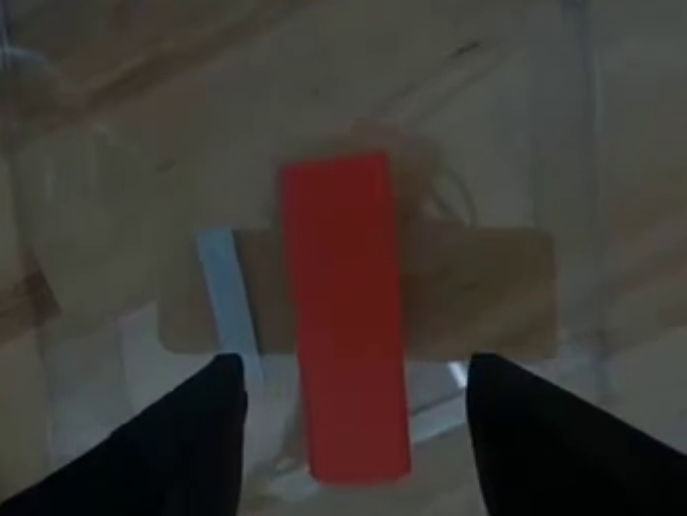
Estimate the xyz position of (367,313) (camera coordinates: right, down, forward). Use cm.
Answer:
(0.5, 1.3, 15.3)

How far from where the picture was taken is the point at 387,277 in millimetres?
152

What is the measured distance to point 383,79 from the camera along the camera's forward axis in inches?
6.37

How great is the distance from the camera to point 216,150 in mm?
164

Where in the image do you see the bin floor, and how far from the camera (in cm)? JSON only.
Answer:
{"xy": [504, 281], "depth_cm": 16.7}

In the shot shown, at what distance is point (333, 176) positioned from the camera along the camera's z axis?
150 mm

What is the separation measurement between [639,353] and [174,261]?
0.122 metres

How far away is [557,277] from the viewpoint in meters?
0.167

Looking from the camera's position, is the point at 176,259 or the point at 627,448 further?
the point at 176,259

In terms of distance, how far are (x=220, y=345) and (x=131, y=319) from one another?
0.025 m

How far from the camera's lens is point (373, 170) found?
150mm

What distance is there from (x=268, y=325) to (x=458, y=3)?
9.2 cm

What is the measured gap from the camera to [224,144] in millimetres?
164

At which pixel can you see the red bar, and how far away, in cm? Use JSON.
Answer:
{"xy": [345, 341], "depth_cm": 15.3}

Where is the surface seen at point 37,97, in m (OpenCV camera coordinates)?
(-0.078, -0.041, 0.163)

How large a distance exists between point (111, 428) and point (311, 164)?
0.090m

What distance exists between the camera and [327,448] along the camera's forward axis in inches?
6.12

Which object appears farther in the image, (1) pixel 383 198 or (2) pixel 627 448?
(1) pixel 383 198
